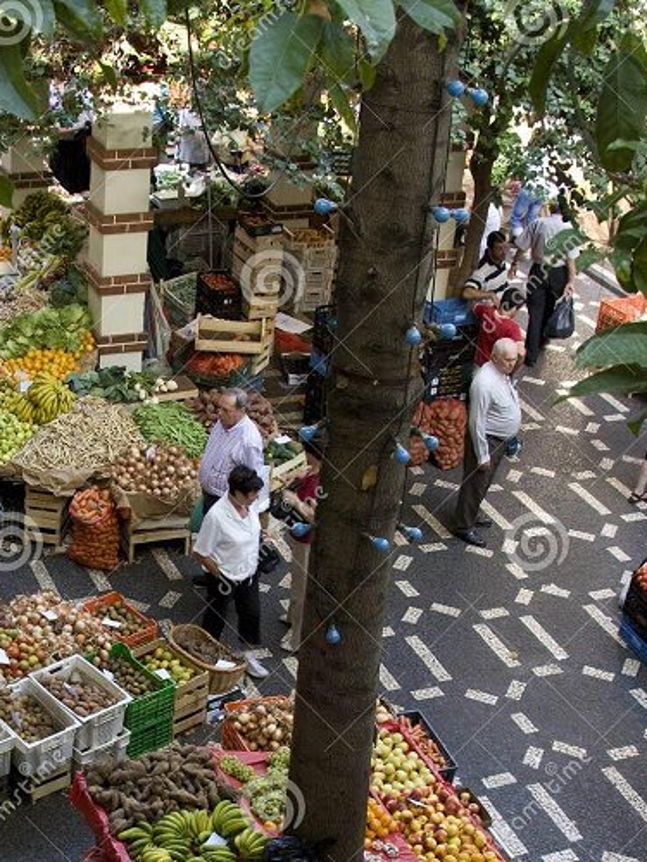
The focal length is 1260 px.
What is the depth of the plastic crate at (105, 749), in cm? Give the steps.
Endpoints: (72, 765), (130, 739)
Physical size ≈ 35.0 cm
Apparent size = √((130 - 72)² + (765 - 739)²) = 64 px
Depth = focal length · physical size / apparent size = 1260 · 35.0 / 64 = 689.1 cm
